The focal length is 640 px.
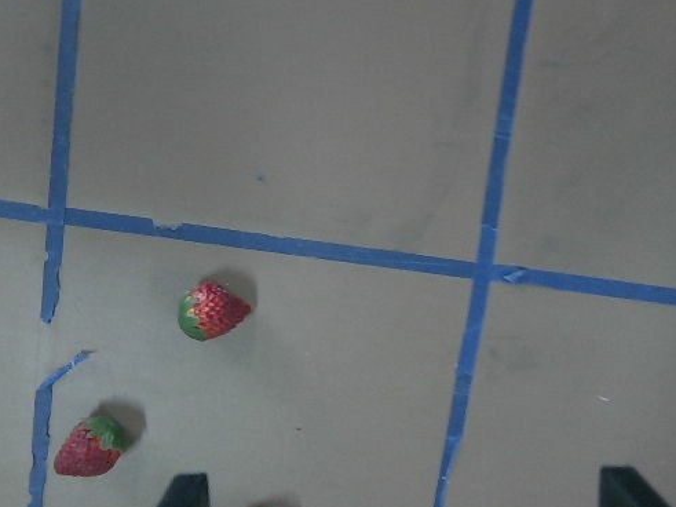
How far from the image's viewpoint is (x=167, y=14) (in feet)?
1.134

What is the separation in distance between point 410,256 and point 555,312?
0.297 feet

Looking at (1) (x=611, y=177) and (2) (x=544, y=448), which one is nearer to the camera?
(1) (x=611, y=177)

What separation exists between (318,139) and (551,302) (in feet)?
0.535

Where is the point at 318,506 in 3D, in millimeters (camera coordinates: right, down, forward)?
(-12, 154, 390)

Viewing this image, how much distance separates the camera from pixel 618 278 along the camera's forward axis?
36.6 cm

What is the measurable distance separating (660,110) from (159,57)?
0.277 m

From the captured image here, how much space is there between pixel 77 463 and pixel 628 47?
14.94 inches

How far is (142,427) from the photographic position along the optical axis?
383 mm

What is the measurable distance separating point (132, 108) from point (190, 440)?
7.69 inches

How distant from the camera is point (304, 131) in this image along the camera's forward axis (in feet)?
1.163

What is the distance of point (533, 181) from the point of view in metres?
0.357

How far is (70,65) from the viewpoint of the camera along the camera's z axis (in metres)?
0.350

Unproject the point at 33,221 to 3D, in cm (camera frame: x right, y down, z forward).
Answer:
(-17.1, -1.8, 36.4)

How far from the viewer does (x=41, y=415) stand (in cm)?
38.2

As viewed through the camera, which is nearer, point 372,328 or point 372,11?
point 372,11

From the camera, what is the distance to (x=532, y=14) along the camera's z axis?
34.3cm

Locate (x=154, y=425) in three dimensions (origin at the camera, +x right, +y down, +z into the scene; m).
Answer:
(-0.109, 0.102, 0.383)

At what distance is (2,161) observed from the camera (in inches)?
14.12

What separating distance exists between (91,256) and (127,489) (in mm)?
143
